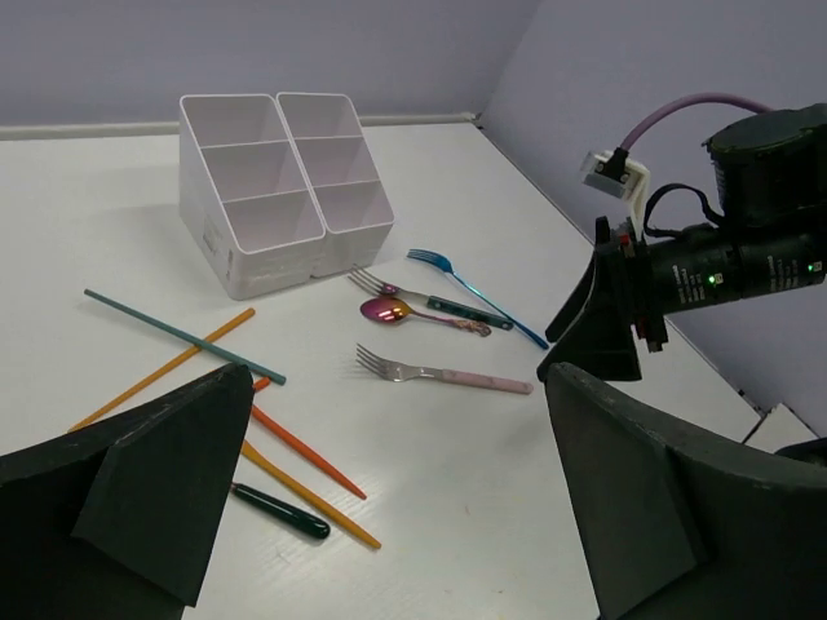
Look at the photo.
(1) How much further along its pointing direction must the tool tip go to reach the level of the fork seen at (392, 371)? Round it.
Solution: Roughly 20 centimeters
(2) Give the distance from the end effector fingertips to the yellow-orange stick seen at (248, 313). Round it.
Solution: Roughly 38 centimeters
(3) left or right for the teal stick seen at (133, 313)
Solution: Left
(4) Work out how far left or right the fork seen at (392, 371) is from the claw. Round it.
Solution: Left by 2 centimeters
